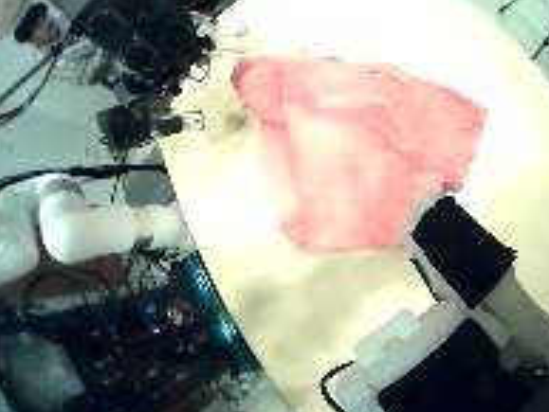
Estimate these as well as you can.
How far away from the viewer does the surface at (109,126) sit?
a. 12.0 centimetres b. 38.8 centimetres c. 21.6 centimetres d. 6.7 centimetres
c
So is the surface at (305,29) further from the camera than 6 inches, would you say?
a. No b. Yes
b
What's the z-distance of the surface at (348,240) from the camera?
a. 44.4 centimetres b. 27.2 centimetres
b
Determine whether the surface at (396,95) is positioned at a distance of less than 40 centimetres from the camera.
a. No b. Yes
b
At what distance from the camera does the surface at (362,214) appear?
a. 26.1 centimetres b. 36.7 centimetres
a
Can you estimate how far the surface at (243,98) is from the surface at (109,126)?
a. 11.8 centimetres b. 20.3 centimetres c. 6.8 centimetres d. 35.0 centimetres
b
